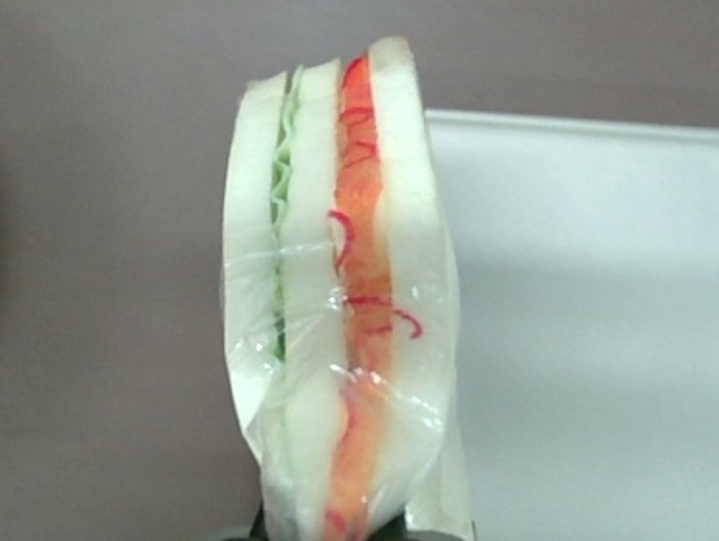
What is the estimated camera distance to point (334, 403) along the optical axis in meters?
0.139

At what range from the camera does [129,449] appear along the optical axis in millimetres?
392

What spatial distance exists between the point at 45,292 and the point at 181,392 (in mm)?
83

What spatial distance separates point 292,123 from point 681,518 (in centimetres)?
32.3

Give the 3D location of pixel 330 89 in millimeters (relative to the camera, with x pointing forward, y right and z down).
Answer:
(187, -7, -46)

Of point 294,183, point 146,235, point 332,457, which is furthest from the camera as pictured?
point 146,235

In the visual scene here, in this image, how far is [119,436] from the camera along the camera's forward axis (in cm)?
39.0

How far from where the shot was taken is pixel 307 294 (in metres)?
0.151

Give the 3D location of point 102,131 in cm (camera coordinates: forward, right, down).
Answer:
(36.0, -12.2, -6.7)

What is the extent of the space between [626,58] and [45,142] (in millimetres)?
280

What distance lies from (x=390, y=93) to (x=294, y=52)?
0.186 m

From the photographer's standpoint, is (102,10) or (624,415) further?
(624,415)

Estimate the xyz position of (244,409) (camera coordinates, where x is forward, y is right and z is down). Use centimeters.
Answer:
(14.4, -2.2, 2.7)

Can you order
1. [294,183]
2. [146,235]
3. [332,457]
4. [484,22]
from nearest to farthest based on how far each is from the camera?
[332,457] < [294,183] < [484,22] < [146,235]

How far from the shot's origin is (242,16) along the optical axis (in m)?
0.348

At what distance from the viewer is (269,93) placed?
19.2 cm

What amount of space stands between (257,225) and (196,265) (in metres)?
0.217

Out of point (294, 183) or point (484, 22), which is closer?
point (294, 183)

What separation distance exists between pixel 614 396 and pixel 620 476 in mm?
45

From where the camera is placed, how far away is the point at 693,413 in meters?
0.374

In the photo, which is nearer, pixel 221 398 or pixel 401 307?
pixel 401 307

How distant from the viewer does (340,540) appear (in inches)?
4.98

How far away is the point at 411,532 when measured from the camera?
0.127m
